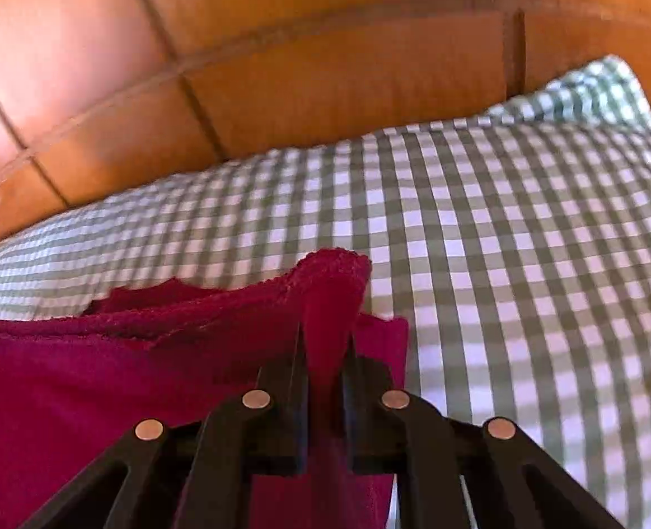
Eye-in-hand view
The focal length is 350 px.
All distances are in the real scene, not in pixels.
A straight line from the spot at pixel x=458, y=337 to the spot at pixel x=251, y=232 would be 20.7 centimeters long.
The spot at pixel x=468, y=229 lies at roughly 26.6 centimeters from the camera.
From the lens, the spot at pixel x=458, y=337 is about 21.5 centimeters away.
The camera's distance to the spot at pixel x=33, y=298 comes out to 36.6 centimeters.
The spot at pixel x=117, y=38 appears at a camera distance of 29.8 centimeters.
